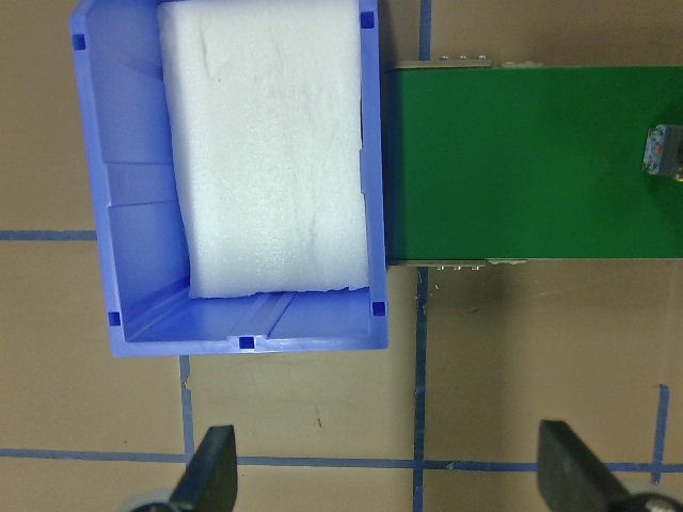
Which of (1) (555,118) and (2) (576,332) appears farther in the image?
(2) (576,332)

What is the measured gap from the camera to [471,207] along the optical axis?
396 millimetres

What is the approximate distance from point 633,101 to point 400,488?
41.7cm

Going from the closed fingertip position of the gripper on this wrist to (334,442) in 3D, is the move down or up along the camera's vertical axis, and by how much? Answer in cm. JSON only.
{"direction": "down", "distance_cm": 13.2}

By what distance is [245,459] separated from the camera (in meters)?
0.52

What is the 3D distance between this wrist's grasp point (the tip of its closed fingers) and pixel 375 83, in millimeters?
232

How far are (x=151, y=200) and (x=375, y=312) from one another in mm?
206

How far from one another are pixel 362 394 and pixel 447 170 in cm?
24.2

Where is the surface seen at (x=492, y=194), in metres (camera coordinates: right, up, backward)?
(0.118, 0.050, -0.394)

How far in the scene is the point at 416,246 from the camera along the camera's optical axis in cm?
40.2

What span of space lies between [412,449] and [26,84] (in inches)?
20.40

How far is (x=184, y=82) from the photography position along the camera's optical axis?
426 mm

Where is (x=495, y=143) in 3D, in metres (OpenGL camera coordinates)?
(0.119, 0.090, -0.388)

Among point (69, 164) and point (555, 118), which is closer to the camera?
point (555, 118)

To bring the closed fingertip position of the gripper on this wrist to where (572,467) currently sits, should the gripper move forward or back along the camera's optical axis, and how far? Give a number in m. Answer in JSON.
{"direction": "back", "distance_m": 0.038}

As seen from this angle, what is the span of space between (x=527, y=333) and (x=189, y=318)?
0.32 meters

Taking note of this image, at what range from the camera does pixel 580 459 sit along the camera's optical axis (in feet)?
0.40

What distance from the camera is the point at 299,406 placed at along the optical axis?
0.51 meters

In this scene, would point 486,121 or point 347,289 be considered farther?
point 347,289

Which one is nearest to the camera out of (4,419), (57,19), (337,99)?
(337,99)

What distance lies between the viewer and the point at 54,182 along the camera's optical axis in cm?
48.0

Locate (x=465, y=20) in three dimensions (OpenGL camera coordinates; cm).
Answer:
(10.7, 21.0, -43.7)

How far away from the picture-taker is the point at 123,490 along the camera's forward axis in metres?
0.53

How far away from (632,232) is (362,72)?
24.9 cm

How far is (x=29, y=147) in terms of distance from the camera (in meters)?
0.47

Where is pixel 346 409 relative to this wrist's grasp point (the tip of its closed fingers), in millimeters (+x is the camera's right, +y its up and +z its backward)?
(-10, -96, -343)

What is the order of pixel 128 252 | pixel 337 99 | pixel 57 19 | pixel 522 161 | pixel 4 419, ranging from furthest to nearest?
pixel 4 419, pixel 57 19, pixel 337 99, pixel 522 161, pixel 128 252
